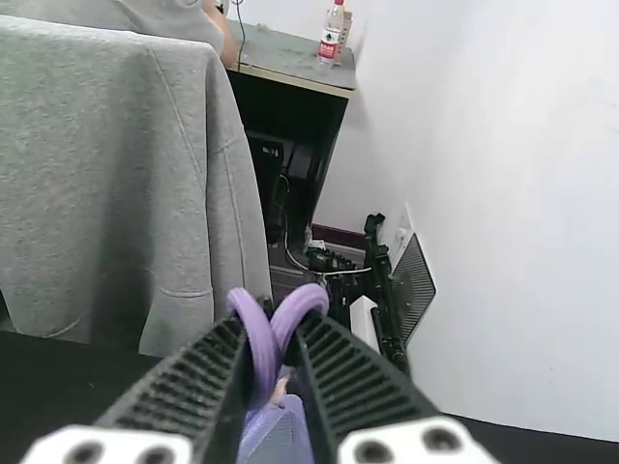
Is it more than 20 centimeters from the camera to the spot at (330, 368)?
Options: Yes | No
No
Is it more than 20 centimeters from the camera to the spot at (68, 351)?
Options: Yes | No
Yes
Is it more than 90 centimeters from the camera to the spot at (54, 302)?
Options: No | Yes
No
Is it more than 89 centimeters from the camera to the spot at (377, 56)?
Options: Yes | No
Yes
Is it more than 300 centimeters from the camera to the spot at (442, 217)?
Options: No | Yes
No
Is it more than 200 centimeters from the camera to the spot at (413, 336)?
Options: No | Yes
No
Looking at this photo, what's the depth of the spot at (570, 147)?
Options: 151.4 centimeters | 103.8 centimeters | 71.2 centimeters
71.2 centimeters
